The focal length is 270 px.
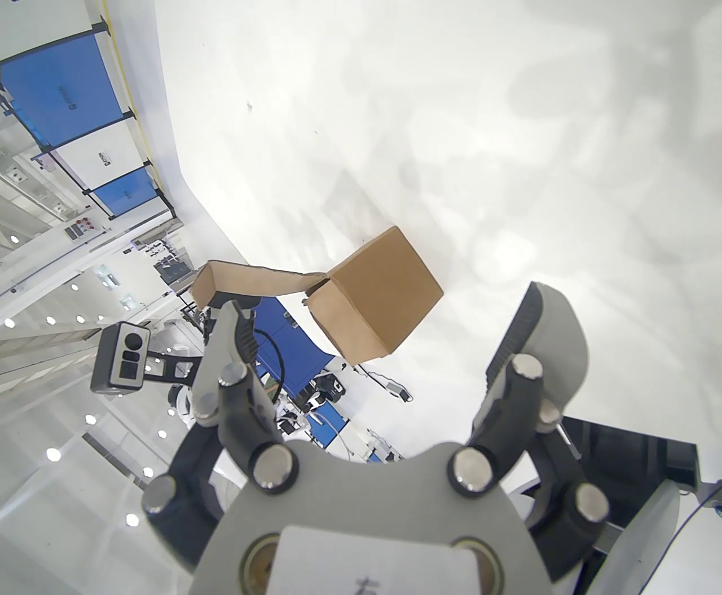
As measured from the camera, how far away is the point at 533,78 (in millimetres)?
117

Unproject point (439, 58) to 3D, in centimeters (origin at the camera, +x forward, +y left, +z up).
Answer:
(13.7, -3.4, 11.9)

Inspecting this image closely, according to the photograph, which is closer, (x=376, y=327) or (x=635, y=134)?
(x=635, y=134)

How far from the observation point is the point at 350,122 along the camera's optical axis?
202 millimetres

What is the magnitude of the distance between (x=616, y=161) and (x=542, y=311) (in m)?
0.090

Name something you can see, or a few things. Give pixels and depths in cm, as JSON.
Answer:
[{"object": "carton", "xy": [374, 293], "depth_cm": 21.7}]

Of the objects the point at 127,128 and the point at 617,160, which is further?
the point at 127,128

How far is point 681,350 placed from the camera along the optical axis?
14.2 cm

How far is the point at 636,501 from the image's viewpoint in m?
0.513

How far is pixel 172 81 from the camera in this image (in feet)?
1.188

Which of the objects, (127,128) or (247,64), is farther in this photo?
(127,128)

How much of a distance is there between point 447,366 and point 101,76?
4.702 m

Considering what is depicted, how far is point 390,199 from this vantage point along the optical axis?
0.731 feet

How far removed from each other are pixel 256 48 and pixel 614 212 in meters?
0.289

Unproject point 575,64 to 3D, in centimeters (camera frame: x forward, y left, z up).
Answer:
(10.5, -8.2, 9.1)

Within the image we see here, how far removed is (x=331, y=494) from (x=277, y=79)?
0.291 m

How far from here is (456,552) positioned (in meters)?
0.043

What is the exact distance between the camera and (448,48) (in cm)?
13.2
